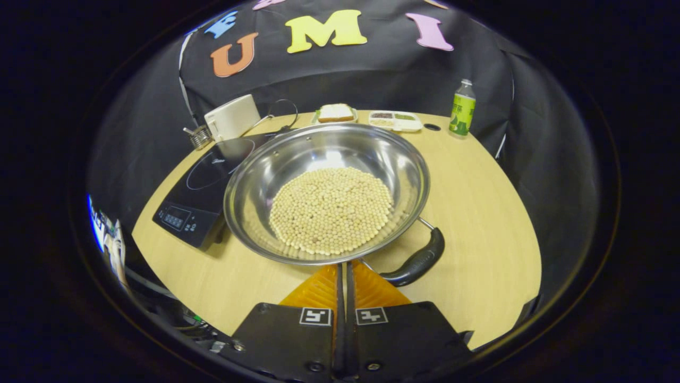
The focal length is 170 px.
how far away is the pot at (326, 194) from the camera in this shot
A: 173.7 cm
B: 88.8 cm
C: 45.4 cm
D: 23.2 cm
D
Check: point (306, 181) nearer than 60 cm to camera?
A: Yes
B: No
A
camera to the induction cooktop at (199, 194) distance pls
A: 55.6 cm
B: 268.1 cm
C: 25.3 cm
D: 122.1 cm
C
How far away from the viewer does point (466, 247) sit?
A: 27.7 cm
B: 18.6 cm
B
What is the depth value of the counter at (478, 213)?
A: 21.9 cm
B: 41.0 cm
A
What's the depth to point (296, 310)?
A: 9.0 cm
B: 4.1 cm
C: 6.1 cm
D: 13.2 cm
C
